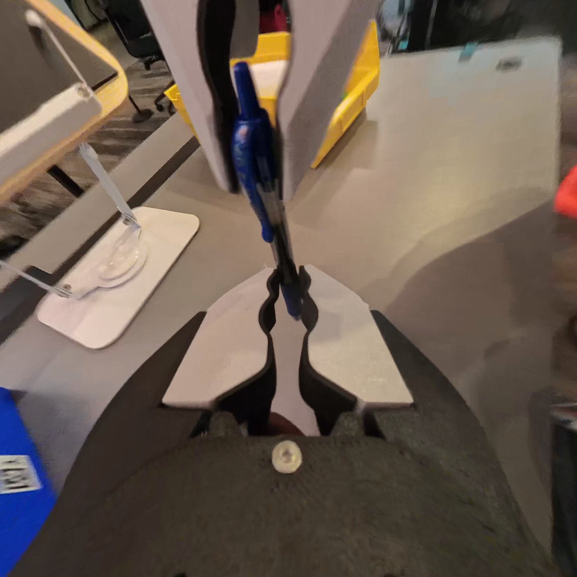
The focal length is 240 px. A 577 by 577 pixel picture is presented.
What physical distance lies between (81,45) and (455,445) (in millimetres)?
438

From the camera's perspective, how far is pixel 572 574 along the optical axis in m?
0.157

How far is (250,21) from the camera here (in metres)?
0.095

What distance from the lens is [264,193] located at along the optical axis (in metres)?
0.084

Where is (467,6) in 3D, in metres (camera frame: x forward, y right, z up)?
(1.796, 1.330, 2.092)

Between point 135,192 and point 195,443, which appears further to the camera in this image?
point 135,192

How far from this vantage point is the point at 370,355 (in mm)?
75

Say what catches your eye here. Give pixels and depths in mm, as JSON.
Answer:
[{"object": "blue pen", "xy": [249, 140], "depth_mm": 71}, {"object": "yellow bin", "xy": [352, 103], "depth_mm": 364}]

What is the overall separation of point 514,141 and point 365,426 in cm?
44.1

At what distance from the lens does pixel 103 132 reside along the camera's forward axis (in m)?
2.648

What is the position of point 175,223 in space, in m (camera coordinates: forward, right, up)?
(0.383, -0.179, 0.103)

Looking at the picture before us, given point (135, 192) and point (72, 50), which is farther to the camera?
point (135, 192)

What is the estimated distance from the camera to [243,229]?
1.137 ft

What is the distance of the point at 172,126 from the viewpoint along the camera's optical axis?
589 mm

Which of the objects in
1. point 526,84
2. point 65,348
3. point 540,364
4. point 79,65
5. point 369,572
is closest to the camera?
point 369,572

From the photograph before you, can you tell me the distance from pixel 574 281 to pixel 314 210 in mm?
1132

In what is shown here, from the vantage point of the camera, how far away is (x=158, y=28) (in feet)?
0.211

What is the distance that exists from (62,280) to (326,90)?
47.8cm
